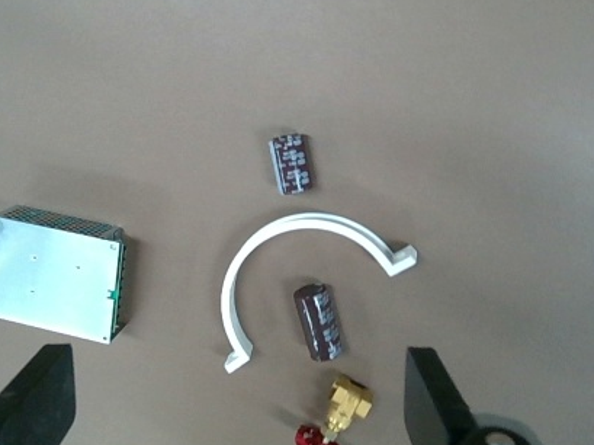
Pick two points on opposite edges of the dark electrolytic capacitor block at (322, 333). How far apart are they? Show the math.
True size: about 6.6 cm
Endpoints: (309, 286), (330, 360)
Size in pixels = sqrt((330 - 309)^2 + (360 - 286)^2) = 77 px
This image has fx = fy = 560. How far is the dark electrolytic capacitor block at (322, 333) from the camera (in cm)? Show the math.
Depth = focal length * true size / size in pixels = 560 * 6.6 / 77 = 48.0 cm
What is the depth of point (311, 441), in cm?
50.2
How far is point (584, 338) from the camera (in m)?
0.480
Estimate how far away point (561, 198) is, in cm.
46.1
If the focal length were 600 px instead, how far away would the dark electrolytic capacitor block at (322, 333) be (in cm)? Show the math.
Depth = focal length * true size / size in pixels = 600 * 6.6 / 77 = 51.4 cm
